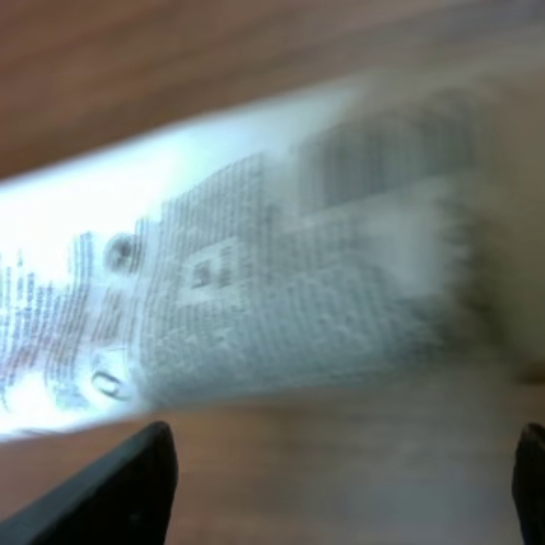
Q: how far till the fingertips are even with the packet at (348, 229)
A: 3.3 cm
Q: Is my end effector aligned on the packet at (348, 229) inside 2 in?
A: Yes
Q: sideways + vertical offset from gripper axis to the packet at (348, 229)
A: Right 0.1 cm, up 3.3 cm
